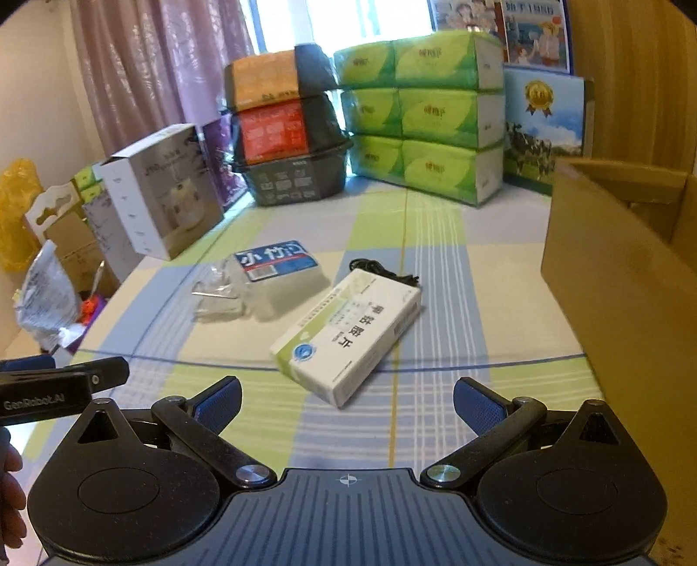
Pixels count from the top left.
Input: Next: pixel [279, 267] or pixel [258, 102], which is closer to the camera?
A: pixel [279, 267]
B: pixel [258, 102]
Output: A
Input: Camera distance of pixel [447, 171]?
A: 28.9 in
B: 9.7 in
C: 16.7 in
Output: C
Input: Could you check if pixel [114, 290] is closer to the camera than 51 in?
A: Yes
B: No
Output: A
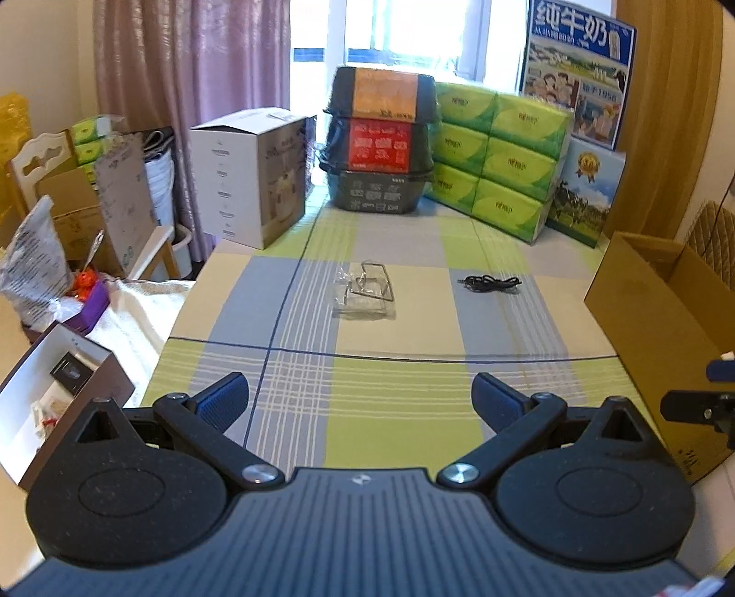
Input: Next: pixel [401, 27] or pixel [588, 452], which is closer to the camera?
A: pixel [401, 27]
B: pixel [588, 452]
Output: B
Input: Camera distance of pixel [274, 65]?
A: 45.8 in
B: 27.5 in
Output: A
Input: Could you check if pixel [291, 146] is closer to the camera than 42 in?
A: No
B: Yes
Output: B
